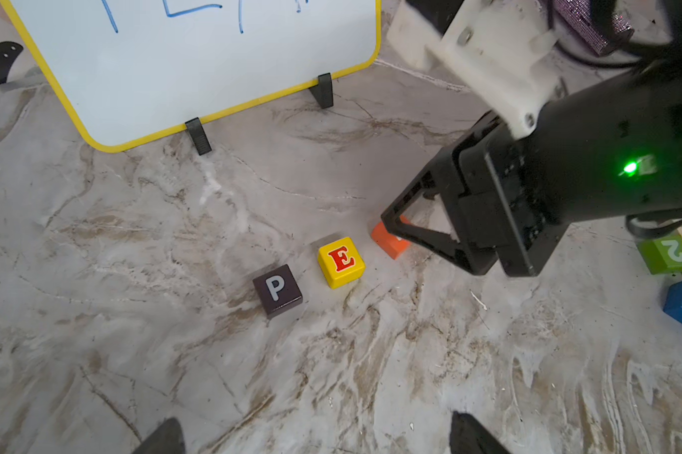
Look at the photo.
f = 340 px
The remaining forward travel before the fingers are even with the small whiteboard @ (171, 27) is 25.3cm.
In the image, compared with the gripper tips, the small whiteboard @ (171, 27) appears higher.
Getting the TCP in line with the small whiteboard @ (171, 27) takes 12.0cm to the left and 11.0cm up.
